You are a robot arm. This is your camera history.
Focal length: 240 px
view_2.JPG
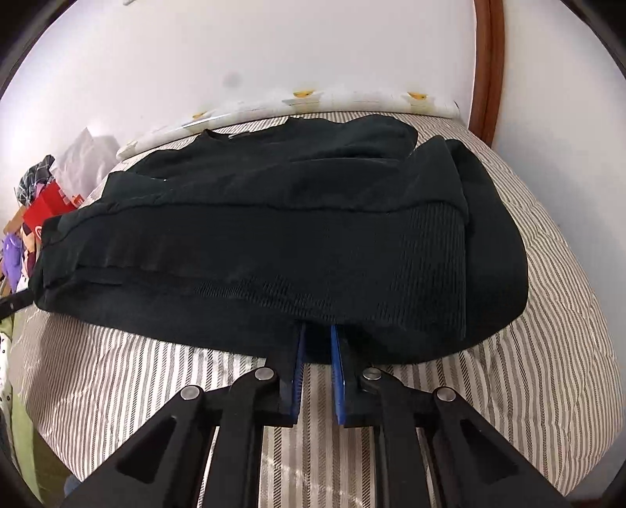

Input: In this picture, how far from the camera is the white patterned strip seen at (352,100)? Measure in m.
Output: 0.394
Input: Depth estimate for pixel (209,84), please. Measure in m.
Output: 0.388
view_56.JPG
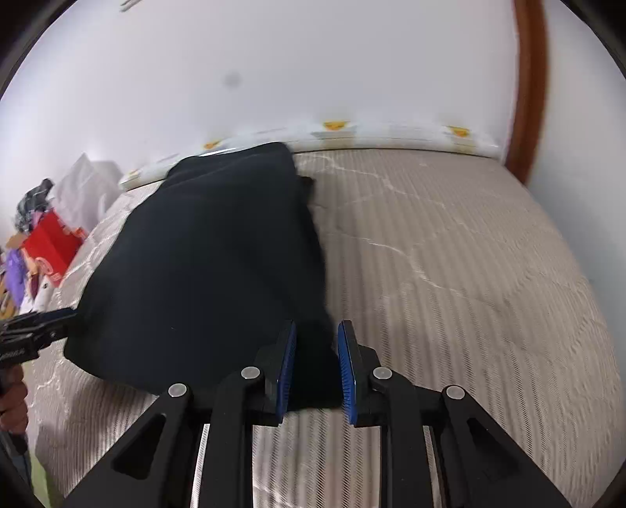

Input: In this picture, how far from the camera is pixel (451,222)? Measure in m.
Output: 0.246
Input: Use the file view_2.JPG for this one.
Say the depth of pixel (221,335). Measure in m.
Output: 0.133
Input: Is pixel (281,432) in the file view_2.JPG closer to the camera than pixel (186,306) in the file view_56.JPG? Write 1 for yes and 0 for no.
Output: 1
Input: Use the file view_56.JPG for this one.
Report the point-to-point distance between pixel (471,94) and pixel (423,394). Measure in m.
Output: 0.521
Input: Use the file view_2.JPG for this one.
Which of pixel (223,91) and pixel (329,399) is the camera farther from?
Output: pixel (223,91)
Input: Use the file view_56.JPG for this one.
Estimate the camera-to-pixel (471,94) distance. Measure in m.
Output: 0.309
